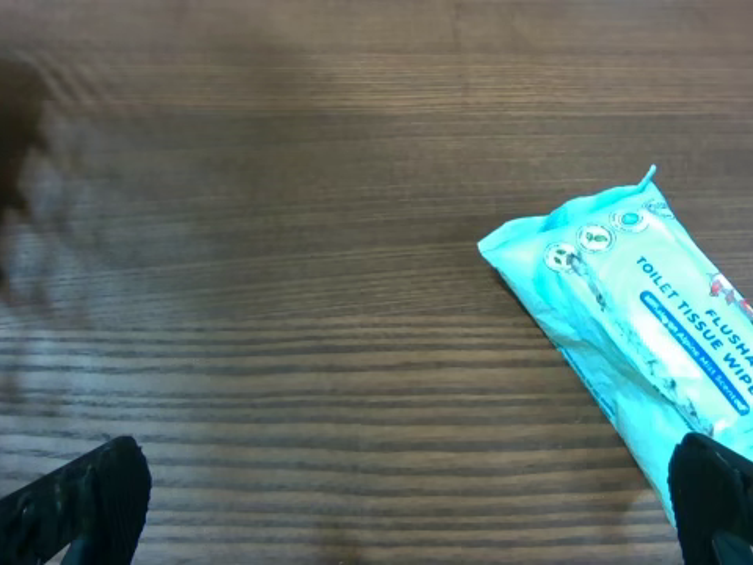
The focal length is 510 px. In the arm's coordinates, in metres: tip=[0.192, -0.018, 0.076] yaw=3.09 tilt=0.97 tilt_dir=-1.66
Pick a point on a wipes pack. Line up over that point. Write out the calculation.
Wipes pack: at (684, 366)
Where the gripper would land: (391, 514)
Gap right in the picture ≈ 0.096 m
Gap up in the picture ≈ 0.044 m
Picture right, in the arm's axes = (cos(yaw), sin(yaw)) = (cos(3.09), sin(3.09)) = (-0.999, 0.052)
Picture up, in the arm's axes = (-sin(yaw), cos(yaw)) = (-0.052, -0.999)
Move = gap right × picture right + gap up × picture up = 0.096 × (-0.999, 0.052) + 0.044 × (-0.052, -0.999) = (-0.098, -0.039) m
Goal = tip + move = (0.192, -0.018) + (-0.098, -0.039) = (0.094, -0.057) m
Length of the move = √((-0.098)² + (-0.039)²) = 0.105 m
Already lined up (within 0.02 m)? 0.105 ≥ 0.02, so no
